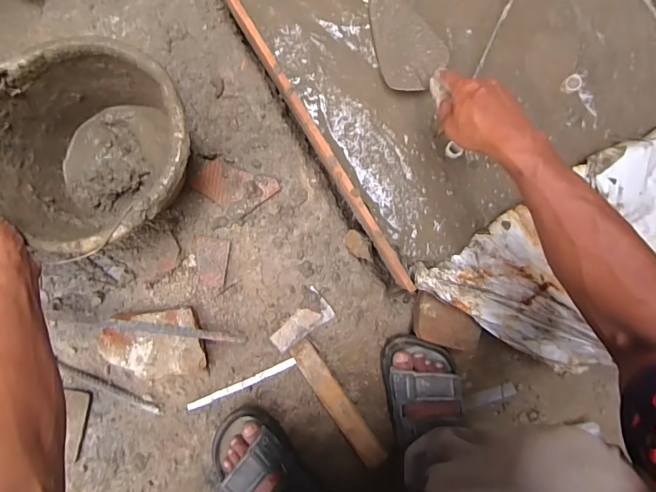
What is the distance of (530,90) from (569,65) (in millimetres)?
72

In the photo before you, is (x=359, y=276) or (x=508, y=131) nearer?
(x=508, y=131)

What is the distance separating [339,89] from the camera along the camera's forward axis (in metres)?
0.573

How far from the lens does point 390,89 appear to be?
0.579 meters

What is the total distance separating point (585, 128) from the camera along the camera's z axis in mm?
595

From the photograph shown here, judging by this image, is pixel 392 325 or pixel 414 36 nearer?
pixel 414 36

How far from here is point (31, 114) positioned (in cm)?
49.4

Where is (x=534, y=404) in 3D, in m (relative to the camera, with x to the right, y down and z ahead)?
(0.335, 0.257, 0.653)

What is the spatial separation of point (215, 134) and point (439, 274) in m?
0.387

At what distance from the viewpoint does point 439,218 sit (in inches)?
22.96

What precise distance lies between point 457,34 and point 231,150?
0.371 metres

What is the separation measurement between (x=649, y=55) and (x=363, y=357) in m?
0.625

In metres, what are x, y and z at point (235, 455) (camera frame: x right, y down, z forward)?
(-0.136, 0.307, 0.590)

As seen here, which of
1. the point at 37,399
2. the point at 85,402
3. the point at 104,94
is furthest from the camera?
the point at 85,402

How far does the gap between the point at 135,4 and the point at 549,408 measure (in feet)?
2.937

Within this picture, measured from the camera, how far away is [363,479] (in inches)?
24.33

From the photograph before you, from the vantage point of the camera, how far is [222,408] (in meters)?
0.623

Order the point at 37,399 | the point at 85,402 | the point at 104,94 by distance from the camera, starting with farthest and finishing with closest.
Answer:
the point at 85,402 > the point at 104,94 > the point at 37,399

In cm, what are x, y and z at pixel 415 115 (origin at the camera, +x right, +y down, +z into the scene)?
(12.8, -19.0, 58.6)

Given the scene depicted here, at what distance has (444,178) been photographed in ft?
1.919

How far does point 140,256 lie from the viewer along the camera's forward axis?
607mm

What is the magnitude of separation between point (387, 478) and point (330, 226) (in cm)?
39.2

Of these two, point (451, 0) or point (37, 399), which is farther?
point (451, 0)
